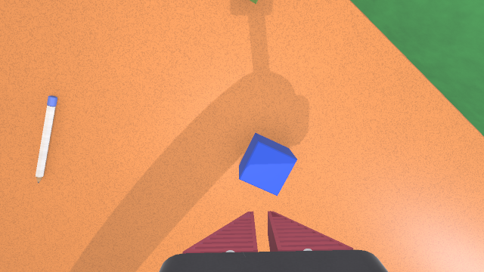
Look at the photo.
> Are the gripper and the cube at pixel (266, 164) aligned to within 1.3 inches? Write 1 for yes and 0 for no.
1
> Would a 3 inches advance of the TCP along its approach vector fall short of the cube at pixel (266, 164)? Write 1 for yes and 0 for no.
1
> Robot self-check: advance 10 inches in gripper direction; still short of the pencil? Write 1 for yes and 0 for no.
0
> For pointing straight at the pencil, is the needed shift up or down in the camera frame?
Up.
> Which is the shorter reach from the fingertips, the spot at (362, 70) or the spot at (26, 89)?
The spot at (362, 70).
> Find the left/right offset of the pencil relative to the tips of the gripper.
Left by 10.3 inches.
